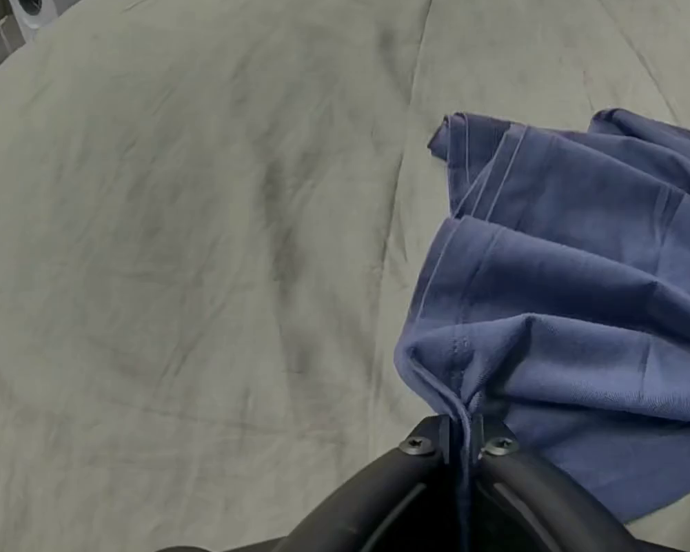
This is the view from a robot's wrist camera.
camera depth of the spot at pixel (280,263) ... 19.1 centimetres
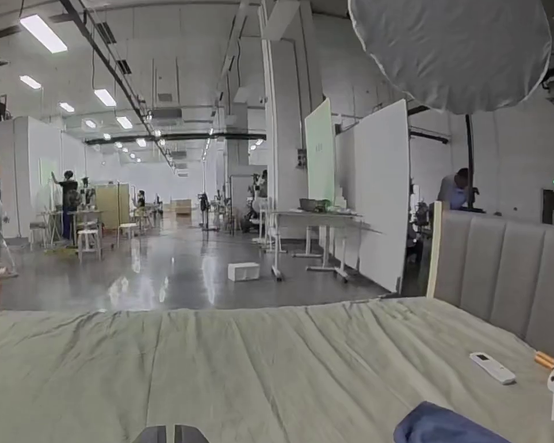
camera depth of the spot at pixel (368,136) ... 355.5 centimetres
